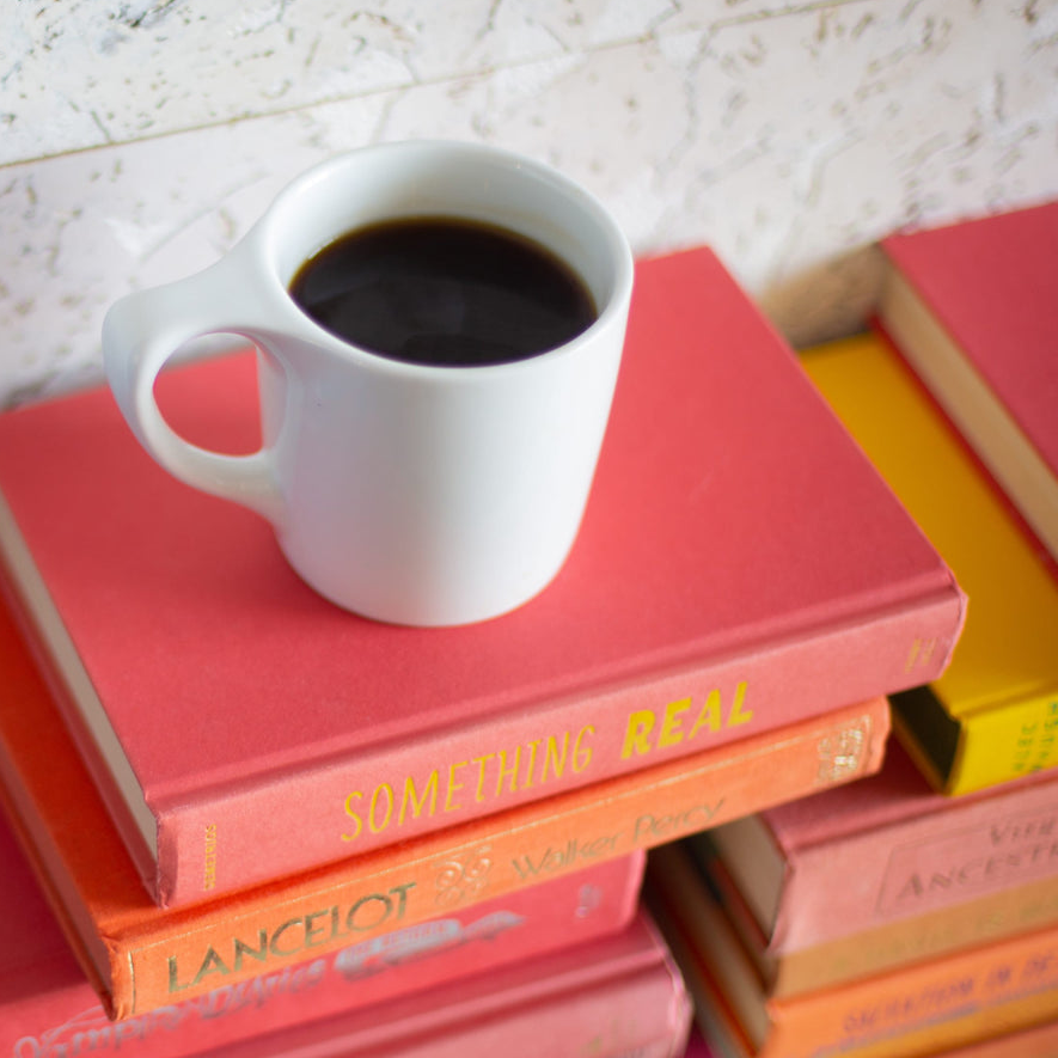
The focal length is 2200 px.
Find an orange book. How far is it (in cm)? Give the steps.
Position in the image: (324, 896)
Opposite edges: (0, 793), (867, 770)
Span in the image = sqrt((867 - 0)^2 + (793 - 770)^2) = 867 px
Actual span: about 21.9 cm
Distance from the camera = focal length * actual span / span in the image = 2200 * 21.9 / 867 = 55.6 cm
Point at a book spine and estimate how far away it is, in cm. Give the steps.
Position in the image: (539, 757)
Opposite edges: (150, 874), (958, 633)
Span in the image = sqrt((958 - 150)^2 + (874 - 633)^2) = 843 px
Actual span: about 20.4 cm
Distance from the camera = focal length * actual span / span in the image = 2200 * 20.4 / 843 = 53.2 cm
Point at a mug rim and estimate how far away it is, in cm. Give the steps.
Position in the image: (481, 153)
Opposite edges: (256, 227), (631, 268)
Span in the image = sqrt((631 - 256)^2 + (268 - 227)^2) = 377 px
Actual span: about 8.7 cm
Distance from the camera = focal length * actual span / span in the image = 2200 * 8.7 / 377 = 50.8 cm
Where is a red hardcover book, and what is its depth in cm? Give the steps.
Position in the image: (491, 704)
Opposite edges: (50, 676), (924, 543)
Span in the image = sqrt((924 - 50)^2 + (676 - 543)^2) = 884 px
Actual span: about 22.1 cm
Distance from the camera = focal length * actual span / span in the image = 2200 * 22.1 / 884 = 55.0 cm
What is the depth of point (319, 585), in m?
0.544
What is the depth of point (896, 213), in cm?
67.8
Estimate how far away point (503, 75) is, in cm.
58.6
